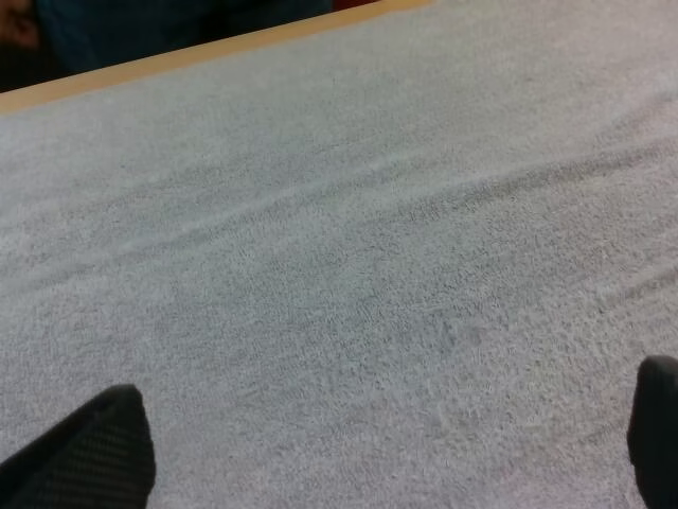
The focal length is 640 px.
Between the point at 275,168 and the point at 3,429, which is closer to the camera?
the point at 3,429

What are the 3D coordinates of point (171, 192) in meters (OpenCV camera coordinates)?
(-0.150, -0.061, 0.536)

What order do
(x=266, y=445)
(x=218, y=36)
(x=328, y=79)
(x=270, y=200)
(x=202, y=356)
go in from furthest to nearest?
(x=218, y=36) > (x=328, y=79) > (x=270, y=200) > (x=202, y=356) > (x=266, y=445)

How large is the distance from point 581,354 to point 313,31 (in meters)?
0.483

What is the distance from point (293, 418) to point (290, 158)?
0.268 metres

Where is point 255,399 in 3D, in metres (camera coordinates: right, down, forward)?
(-0.058, 0.079, 0.384)

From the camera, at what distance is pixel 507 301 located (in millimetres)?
432

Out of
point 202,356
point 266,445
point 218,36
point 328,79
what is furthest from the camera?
point 218,36

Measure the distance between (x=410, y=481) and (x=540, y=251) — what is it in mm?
204

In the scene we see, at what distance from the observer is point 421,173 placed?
54.2cm

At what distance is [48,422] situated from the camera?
38.2cm

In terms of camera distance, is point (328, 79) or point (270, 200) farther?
point (328, 79)

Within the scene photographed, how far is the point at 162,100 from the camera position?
2.115 feet

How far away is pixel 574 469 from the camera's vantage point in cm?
34.3

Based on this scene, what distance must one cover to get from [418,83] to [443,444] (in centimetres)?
41.1

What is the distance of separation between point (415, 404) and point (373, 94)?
36.5 cm

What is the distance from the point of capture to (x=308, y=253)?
47.6cm

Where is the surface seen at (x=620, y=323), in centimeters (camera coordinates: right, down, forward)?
(17.0, 3.7, 41.3)

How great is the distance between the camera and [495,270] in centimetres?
45.4

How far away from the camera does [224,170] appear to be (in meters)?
0.557

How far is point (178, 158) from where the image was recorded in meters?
0.571

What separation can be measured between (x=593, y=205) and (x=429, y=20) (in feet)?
1.177

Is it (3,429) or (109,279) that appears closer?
(3,429)
